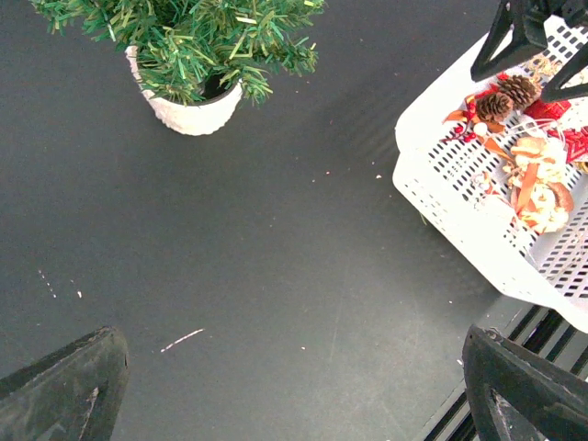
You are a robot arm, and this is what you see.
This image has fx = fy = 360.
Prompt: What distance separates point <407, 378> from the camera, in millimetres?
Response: 366

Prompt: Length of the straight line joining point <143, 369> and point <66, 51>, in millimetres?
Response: 347

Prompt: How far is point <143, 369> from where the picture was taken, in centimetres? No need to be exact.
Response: 32

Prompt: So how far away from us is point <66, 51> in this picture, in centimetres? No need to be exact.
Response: 39

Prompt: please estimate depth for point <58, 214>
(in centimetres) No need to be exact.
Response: 34

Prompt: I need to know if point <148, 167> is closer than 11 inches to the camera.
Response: No.

